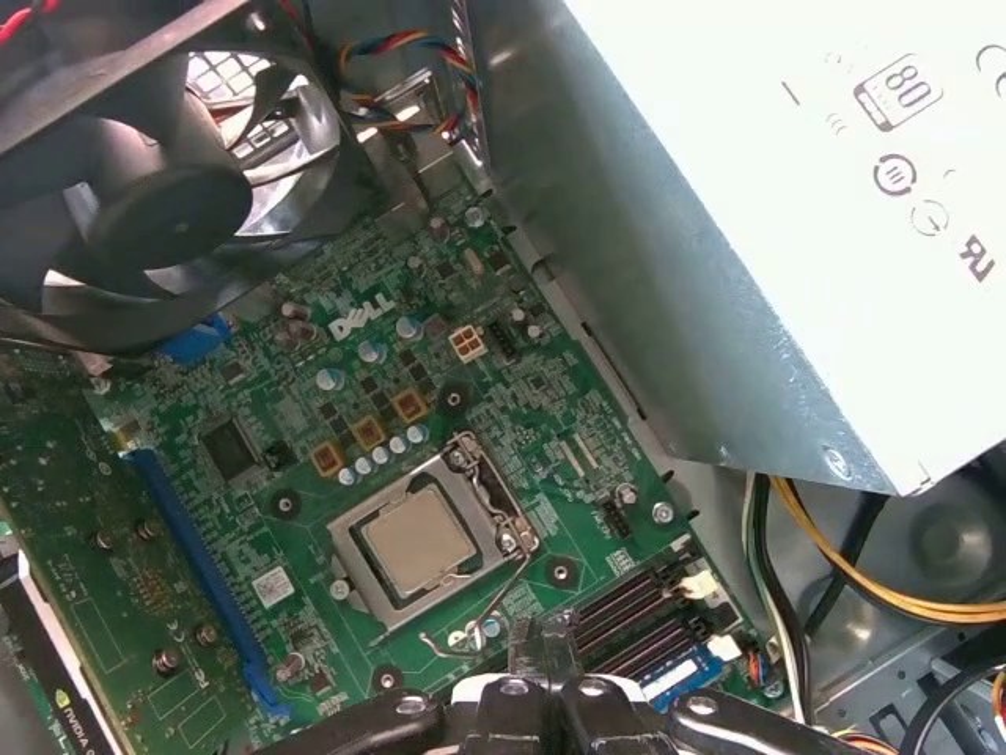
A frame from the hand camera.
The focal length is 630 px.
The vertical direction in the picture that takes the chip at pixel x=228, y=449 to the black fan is up.
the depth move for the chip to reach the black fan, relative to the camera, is closer
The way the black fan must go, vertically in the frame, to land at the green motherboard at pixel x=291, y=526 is down.
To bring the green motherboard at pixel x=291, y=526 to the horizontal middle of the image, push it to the right.
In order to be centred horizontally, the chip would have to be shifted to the right.
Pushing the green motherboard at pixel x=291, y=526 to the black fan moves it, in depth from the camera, closer
